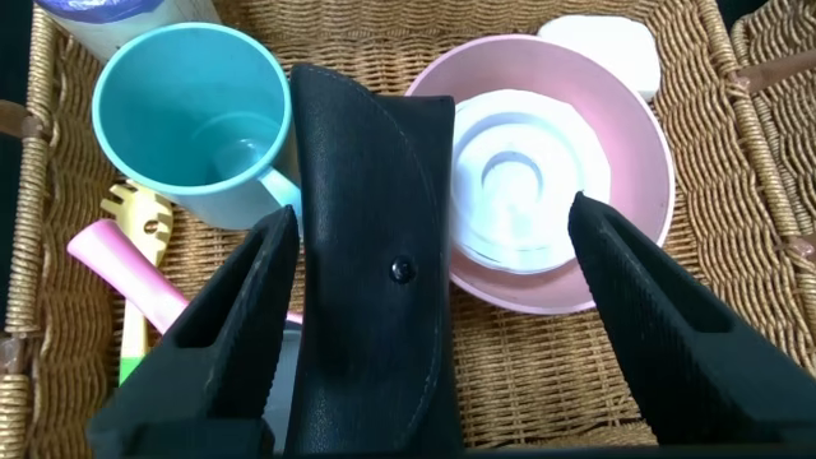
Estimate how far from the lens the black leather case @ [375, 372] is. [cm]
About 11.2 centimetres.
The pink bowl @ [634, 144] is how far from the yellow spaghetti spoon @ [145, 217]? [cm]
About 28.0 centimetres.
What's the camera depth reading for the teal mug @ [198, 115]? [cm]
About 22.8 centimetres.
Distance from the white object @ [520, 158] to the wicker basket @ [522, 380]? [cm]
About 13.6 centimetres.
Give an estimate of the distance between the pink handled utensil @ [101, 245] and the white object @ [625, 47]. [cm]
About 33.7 centimetres.
